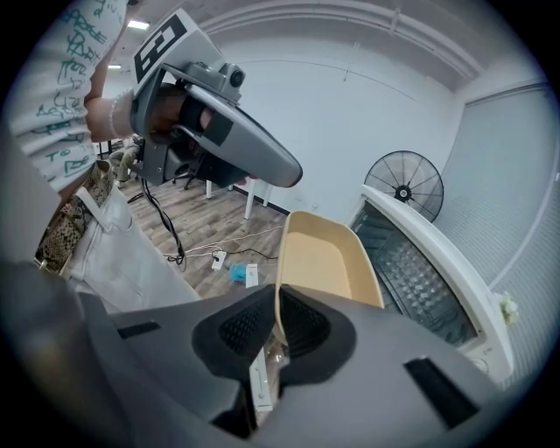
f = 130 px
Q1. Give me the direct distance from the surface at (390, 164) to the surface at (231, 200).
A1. 7.1 feet.

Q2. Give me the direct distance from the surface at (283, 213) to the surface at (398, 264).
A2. 5.7 feet.

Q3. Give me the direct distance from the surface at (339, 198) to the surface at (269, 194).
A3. 3.3 feet.

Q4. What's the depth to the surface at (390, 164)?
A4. 3.8 feet.

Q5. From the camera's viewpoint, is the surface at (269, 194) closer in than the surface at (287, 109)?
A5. No.

